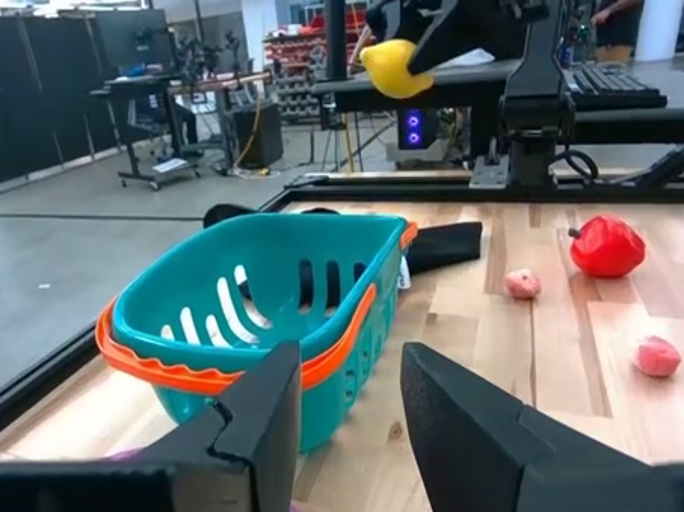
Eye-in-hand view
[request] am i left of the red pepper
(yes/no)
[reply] yes
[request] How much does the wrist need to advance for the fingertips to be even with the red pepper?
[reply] around 0.339m
